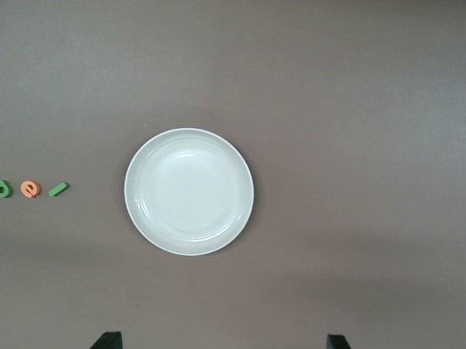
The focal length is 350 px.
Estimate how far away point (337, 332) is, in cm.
60.7
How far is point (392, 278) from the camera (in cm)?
59.1
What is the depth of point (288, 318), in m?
0.60
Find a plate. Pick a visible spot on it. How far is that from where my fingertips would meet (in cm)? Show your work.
Where the fingertips would meet: at (227, 342), depth ≈ 16.4 cm
Plate: at (189, 187), depth ≈ 55.2 cm
Ahead = object depth - fingertip depth = 55.2 - 16.4 = 38.8 cm
Right of the fingertips ≈ -8.6 cm
Down from the fingertips ≈ -10.5 cm
Total distance = √(ahead² + right² + down²) = √(38.8² + (-8.6)² + (-10.5)²) = 41.1 cm
